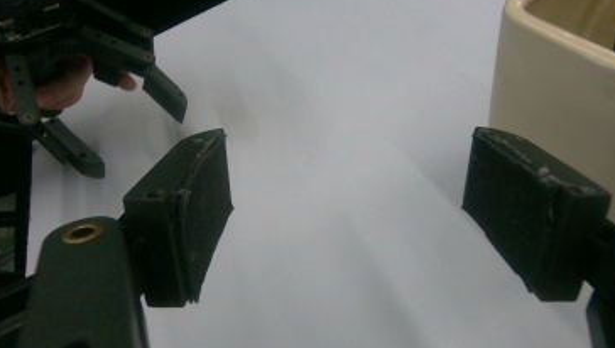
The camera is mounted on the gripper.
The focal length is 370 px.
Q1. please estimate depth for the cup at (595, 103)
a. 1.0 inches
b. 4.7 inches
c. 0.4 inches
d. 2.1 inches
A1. b.

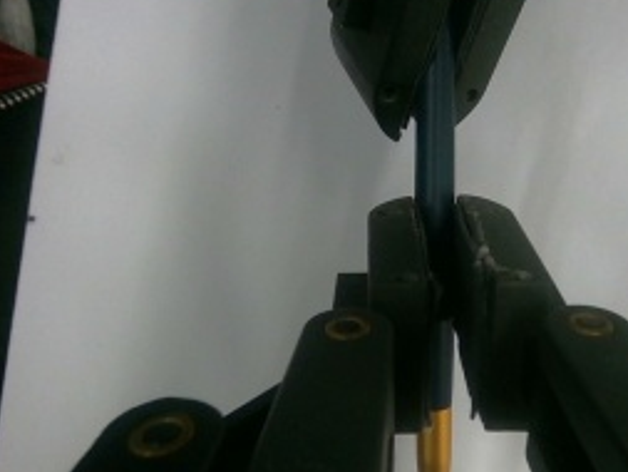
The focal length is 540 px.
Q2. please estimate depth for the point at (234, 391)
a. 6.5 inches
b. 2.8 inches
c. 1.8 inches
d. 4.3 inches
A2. a.

